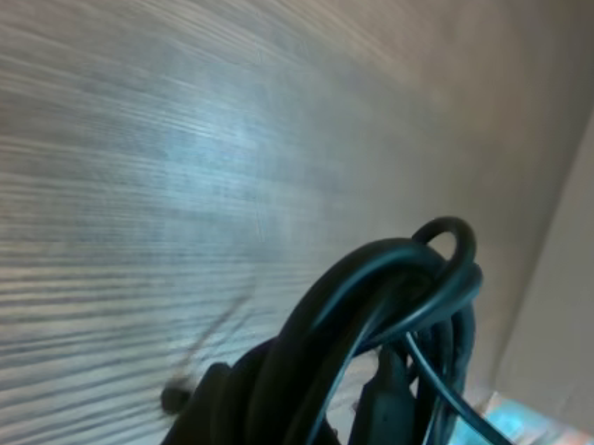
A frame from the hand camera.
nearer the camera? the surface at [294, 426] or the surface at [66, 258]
the surface at [294, 426]
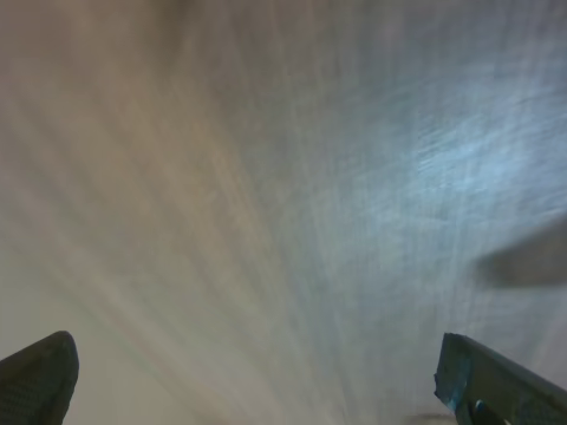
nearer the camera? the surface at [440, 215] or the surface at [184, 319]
the surface at [440, 215]
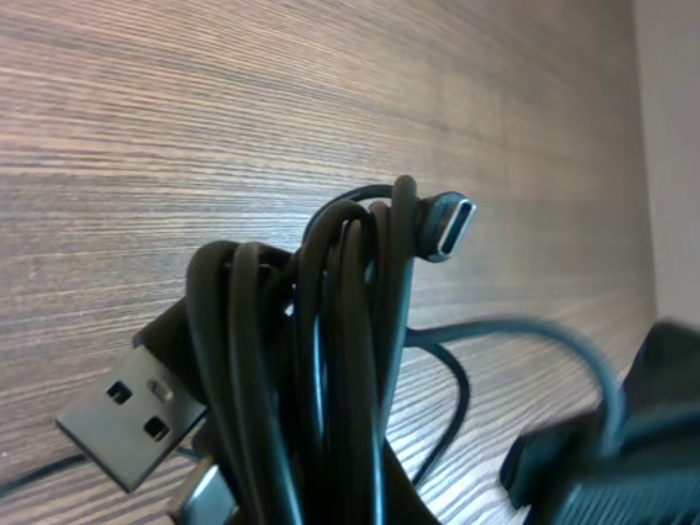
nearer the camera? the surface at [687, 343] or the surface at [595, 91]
the surface at [687, 343]
